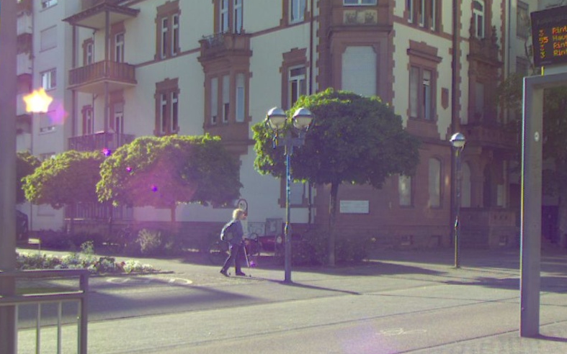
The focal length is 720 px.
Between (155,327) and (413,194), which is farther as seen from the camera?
(413,194)

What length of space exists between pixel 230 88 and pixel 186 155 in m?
8.78

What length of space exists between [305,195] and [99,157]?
9.79 metres

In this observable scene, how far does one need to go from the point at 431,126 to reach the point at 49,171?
56.9 feet

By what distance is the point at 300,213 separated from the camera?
103 feet

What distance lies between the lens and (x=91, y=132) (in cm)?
3978

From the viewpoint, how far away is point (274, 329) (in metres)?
8.61

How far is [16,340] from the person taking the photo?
7928 millimetres

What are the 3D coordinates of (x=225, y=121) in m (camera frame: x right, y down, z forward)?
(-2.79, -2.52, 34.06)

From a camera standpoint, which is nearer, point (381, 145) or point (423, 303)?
point (423, 303)

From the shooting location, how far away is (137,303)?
38.9ft

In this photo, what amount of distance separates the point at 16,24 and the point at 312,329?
5.79 meters

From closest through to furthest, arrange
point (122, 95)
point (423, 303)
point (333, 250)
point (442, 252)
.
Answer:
point (423, 303)
point (333, 250)
point (442, 252)
point (122, 95)

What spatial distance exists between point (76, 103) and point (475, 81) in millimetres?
25441

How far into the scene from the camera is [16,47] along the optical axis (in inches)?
151

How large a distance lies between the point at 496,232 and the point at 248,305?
23.3m

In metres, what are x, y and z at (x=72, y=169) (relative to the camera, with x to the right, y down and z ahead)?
(-9.69, -0.34, 31.97)

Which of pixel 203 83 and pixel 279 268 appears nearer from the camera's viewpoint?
pixel 279 268

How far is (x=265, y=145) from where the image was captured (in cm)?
2127

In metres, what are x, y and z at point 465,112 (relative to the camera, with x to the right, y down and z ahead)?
(8.41, -2.88, 34.99)

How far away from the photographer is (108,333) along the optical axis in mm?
8419

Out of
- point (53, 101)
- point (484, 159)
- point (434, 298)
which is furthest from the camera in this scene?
point (53, 101)

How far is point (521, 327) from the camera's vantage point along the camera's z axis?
863 centimetres
